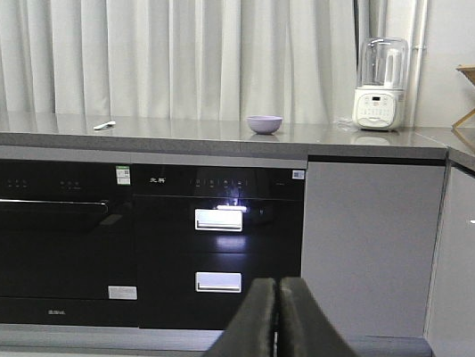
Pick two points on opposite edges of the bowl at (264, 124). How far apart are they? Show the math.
Actual size: about 11.1 cm
Edges: (249, 124), (280, 124)
Size in pixels = 280 - 249 = 31 px
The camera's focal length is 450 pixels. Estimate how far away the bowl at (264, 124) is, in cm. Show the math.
Depth = focal length * actual size / size in pixels = 450 * 11.1 / 31 = 161.1 cm
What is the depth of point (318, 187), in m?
1.50
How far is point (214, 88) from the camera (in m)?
2.03
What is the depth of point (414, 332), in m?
1.59
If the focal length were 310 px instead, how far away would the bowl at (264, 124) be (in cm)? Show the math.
Depth = focal length * actual size / size in pixels = 310 * 11.1 / 31 = 111.0 cm
